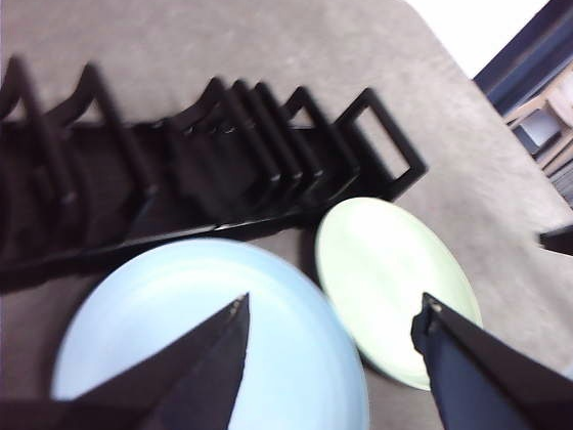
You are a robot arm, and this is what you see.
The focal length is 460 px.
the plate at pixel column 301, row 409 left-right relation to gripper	left
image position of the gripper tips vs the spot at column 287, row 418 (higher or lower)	higher
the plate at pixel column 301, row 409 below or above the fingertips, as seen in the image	below
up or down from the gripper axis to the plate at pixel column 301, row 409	down
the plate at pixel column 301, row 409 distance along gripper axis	153 mm
